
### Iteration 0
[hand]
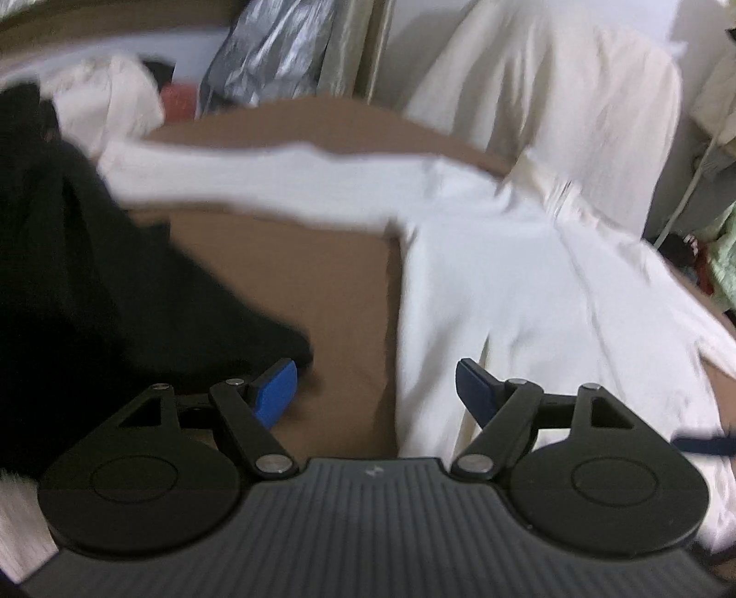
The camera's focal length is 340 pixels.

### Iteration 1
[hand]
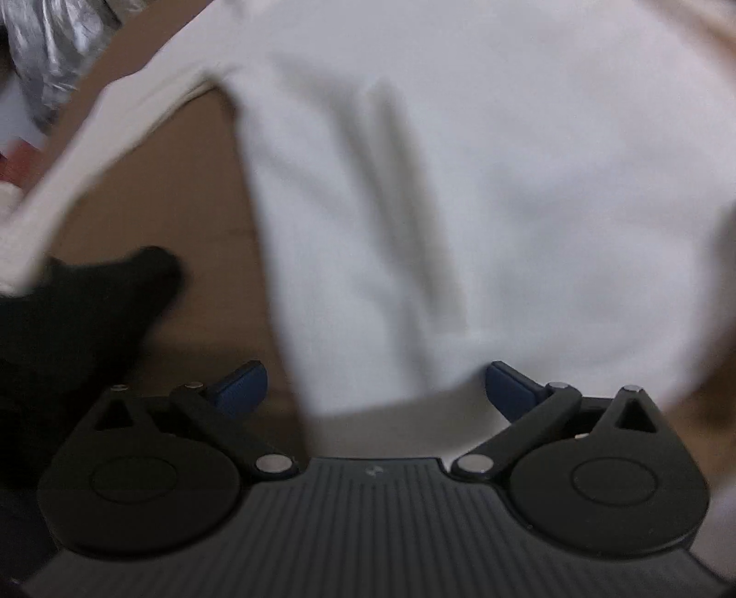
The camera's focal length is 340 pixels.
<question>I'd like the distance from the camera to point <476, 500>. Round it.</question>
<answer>6cm</answer>
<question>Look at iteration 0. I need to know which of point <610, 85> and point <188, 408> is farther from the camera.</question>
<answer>point <610, 85></answer>
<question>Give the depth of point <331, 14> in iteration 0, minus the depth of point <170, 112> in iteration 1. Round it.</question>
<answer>65cm</answer>
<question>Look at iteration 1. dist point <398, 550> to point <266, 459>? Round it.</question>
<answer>4cm</answer>
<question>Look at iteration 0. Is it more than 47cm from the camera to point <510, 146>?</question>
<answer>yes</answer>
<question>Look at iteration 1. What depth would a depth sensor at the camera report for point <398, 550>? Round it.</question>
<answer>5cm</answer>
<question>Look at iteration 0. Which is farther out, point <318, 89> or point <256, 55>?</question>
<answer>point <318, 89></answer>
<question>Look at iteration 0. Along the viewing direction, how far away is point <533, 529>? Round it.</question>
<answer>4cm</answer>
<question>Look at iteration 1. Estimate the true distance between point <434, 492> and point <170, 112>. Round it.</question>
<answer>32cm</answer>
